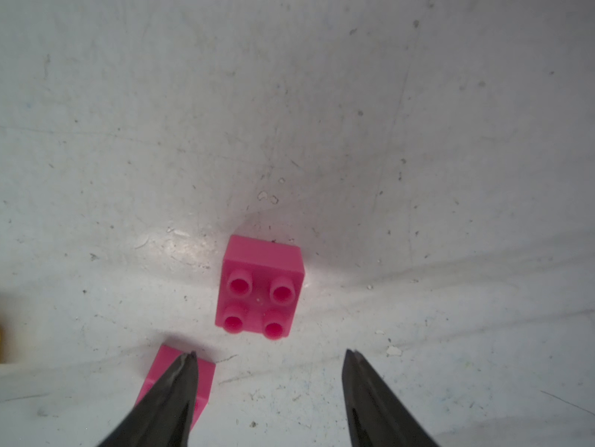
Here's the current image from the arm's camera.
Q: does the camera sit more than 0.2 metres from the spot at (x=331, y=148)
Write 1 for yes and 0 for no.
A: 0
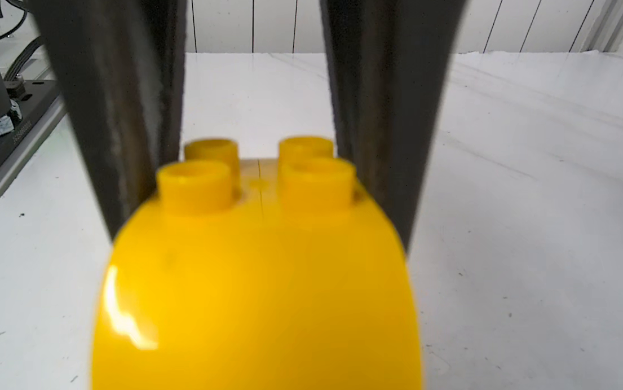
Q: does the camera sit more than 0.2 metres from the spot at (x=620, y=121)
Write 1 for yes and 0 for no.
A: 1
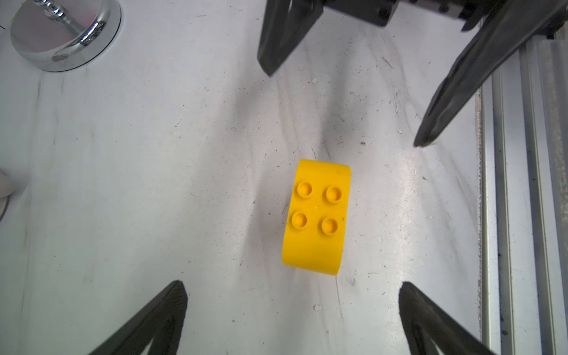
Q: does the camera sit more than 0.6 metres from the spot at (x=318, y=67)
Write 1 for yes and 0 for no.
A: 0
